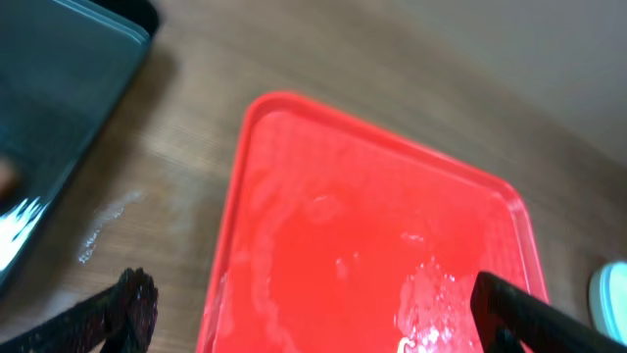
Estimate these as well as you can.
[request] What's the lateral misalignment of the tray at pixel column 366, row 224 relative to the jaws?
[A] 5.2 cm left [B] 5.2 cm right
[reply] B
[request] How far does the TCP still need to travel forward to reach the level of the tray at pixel column 366, row 224?
[A] 19.2 cm [B] 12.6 cm [C] 8.2 cm [D] 5.4 cm
[reply] A
